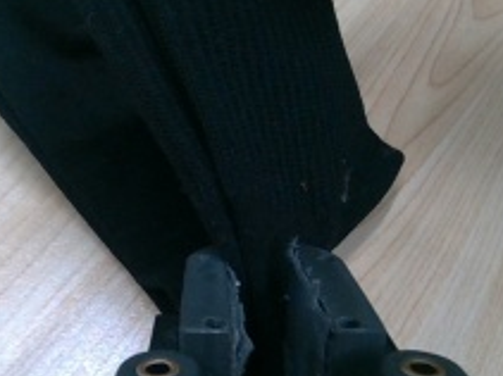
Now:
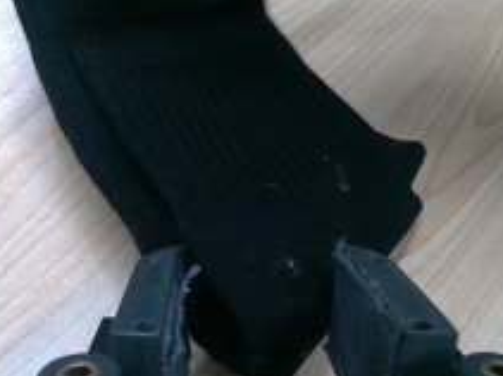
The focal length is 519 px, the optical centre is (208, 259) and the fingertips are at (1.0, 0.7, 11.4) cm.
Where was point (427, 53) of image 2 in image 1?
[380, 11]
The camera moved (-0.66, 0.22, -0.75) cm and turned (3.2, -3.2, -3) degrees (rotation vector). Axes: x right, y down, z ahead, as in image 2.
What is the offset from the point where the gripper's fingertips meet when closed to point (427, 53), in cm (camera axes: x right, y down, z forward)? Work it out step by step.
Same point in image 1: (380, 11)
Lens distortion: small
Corrected for the turn = (380, 11) rotated by (-3.2, 3.2, 3) degrees = (420, 51)
Shift in x = 420 - 427 = -7 px, too small to triangulate
Depth by eye: about 22.4 cm
Right of the camera: about 9.6 cm
Down from the camera: about -9.0 cm
Offset = (right, down, depth) - fingertips = (9.6, -9.0, 22.4) - (1.0, 0.7, 11.4) = (8.6, -9.7, 11.0) cm
If I closed now, would that point be between the fingertips? no
